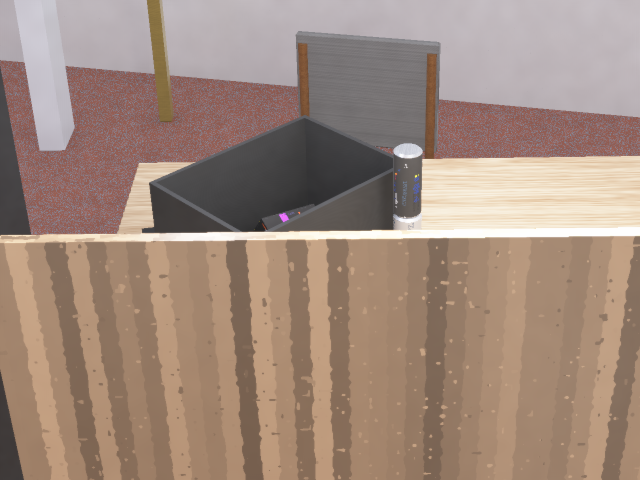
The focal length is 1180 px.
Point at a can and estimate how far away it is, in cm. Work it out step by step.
Position in the image: (407, 180)
Edge pixels: (408, 143), (408, 218)
Apparent span = 218 - 143 = 75 px
Physical span ≈ 14.1 cm
Distance = focal length * physical span / apparent span = 1180 * 14.1 / 75 = 221.8 cm
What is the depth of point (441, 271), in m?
1.607
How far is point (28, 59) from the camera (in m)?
4.472
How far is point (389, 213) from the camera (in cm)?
229.3
